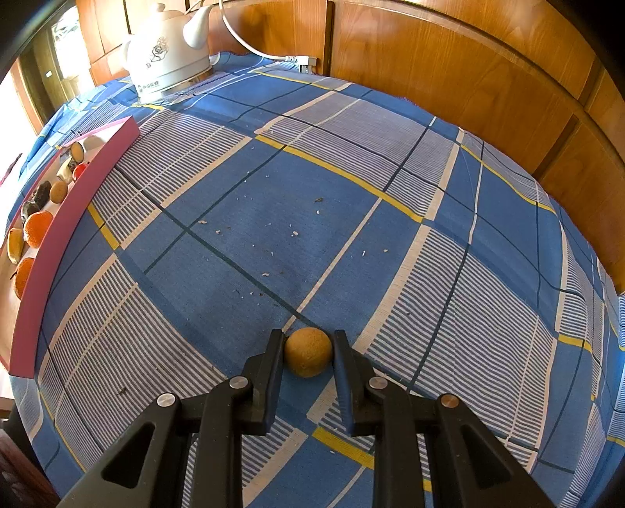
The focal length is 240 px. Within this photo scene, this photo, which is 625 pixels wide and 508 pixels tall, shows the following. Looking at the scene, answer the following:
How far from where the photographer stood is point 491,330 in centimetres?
12.6

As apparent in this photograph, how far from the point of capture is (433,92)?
0.786ft

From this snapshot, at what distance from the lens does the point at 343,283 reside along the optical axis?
138 millimetres

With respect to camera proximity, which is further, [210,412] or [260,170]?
[260,170]

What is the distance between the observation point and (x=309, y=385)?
0.112m

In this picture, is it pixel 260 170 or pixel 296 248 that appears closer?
pixel 296 248

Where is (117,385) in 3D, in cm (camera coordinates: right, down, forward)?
(-11.4, 6.8, 9.9)

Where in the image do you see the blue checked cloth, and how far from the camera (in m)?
[312,195], 0.166 m

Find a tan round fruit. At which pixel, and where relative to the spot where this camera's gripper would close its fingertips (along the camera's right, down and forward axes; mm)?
(308, 351), offset (-1, -1, -24)

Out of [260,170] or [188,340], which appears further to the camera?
[260,170]

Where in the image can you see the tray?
[58, 242]

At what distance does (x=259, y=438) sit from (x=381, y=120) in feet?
0.984

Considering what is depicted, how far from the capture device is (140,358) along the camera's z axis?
10.9 cm

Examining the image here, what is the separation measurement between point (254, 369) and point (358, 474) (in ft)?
0.265

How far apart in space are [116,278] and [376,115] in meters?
0.296

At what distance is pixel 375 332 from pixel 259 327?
63mm

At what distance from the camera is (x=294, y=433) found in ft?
0.328

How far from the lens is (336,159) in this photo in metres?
0.184

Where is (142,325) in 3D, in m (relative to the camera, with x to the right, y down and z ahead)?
(-0.100, 0.032, 0.118)

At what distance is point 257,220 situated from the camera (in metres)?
0.154
